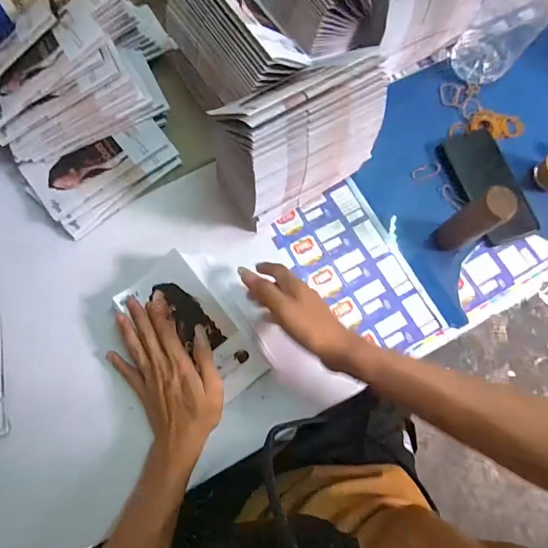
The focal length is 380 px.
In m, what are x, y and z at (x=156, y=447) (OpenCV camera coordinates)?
(-0.125, 0.183, 0.394)

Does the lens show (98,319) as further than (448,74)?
No

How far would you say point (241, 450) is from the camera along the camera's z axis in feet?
1.43

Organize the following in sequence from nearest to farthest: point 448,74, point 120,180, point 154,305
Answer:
point 154,305
point 120,180
point 448,74

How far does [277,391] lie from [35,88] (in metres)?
0.47

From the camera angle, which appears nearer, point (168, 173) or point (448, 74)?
point (168, 173)

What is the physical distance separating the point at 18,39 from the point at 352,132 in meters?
0.43

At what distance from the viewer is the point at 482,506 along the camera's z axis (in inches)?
45.69

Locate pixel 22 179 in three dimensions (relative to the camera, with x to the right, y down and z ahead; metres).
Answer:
(-0.334, -0.125, 0.481)

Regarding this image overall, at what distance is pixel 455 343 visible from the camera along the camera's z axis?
1318mm

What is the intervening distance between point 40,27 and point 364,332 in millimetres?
551

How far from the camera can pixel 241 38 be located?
0.43m

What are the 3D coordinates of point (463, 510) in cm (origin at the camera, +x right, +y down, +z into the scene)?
(56.6, 71.2, 117.8)

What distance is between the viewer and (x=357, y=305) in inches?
19.58

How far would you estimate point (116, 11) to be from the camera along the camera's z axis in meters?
0.48

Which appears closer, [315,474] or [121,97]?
[121,97]

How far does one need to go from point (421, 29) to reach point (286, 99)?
0.30 metres

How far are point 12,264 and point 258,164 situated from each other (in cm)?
35.6

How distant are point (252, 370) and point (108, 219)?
0.891 ft

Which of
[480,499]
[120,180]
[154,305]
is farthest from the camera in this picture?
[480,499]

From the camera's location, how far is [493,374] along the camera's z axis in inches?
51.94

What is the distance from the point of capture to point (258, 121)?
13.90 inches

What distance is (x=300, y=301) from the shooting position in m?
0.36
